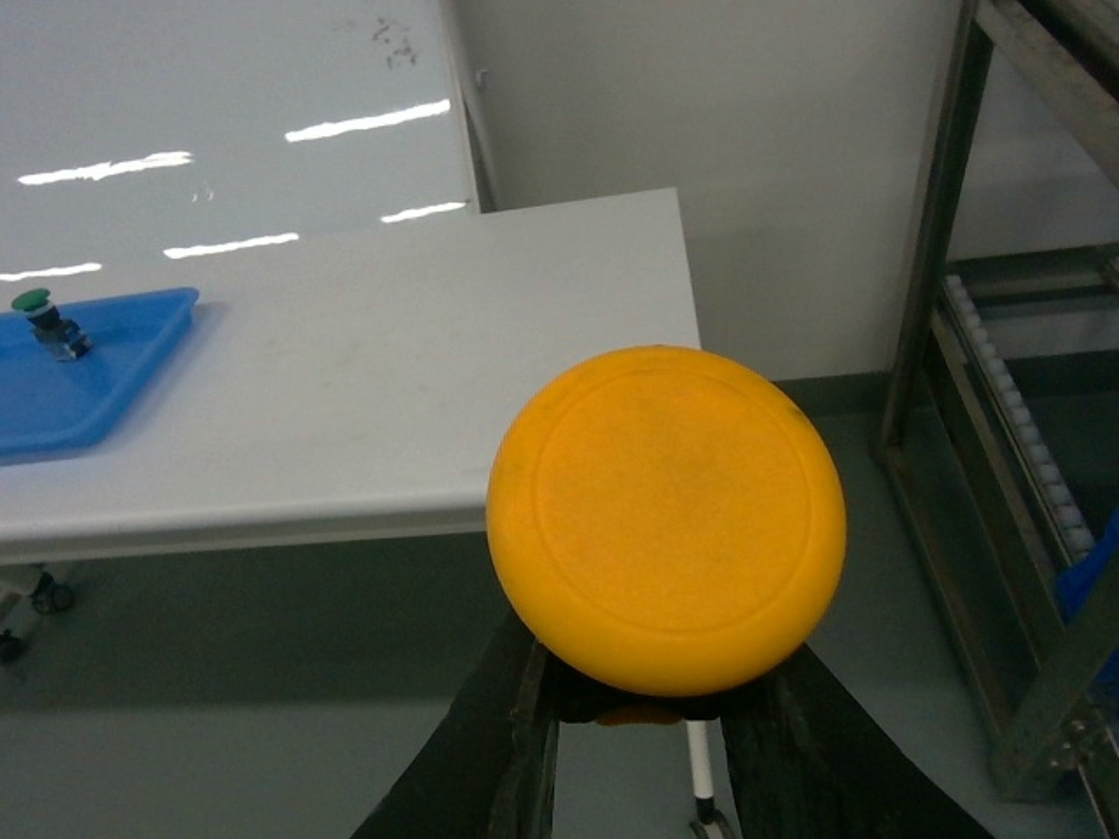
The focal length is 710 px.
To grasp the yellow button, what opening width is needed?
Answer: ~1.5 inches.
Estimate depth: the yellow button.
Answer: ~2.8 inches.
